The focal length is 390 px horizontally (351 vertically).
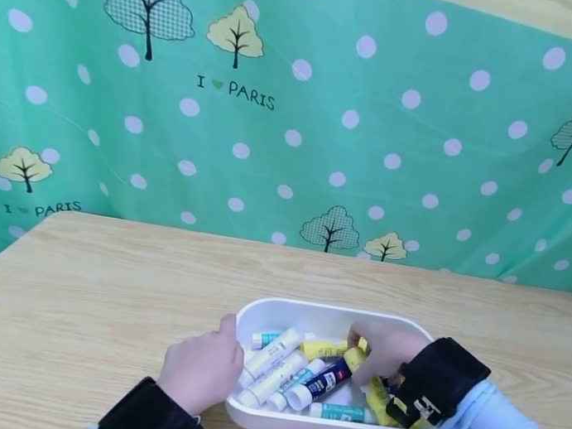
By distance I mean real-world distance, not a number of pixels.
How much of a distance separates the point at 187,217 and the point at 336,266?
27.0cm

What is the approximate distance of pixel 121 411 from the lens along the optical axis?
310mm

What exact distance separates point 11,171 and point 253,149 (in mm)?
362

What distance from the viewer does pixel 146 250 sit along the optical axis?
641 millimetres

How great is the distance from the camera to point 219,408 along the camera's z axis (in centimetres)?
40.6

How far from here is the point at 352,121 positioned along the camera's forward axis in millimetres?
557

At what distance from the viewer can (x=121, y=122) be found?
612mm

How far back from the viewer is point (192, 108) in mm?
589

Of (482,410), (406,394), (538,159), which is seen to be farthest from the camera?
(538,159)

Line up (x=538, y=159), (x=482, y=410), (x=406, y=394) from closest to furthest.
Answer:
(x=482, y=410)
(x=406, y=394)
(x=538, y=159)

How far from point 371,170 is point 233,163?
0.702ft

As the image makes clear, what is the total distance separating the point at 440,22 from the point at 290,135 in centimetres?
25.0

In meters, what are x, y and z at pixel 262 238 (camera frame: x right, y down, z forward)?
(-0.039, 0.046, 0.683)

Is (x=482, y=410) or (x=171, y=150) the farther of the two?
(x=171, y=150)

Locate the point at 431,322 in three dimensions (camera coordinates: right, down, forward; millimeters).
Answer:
(220, 181, 555)

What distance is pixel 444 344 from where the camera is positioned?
1.070 ft

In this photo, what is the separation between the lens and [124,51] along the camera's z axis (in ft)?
1.79

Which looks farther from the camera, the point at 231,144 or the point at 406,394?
the point at 231,144

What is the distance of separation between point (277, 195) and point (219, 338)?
0.30m

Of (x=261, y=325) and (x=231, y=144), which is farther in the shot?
(x=231, y=144)

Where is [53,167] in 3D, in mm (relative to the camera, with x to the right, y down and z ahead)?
(-367, -82, 673)

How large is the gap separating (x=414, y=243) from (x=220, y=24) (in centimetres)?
46.7

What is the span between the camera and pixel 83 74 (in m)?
0.59
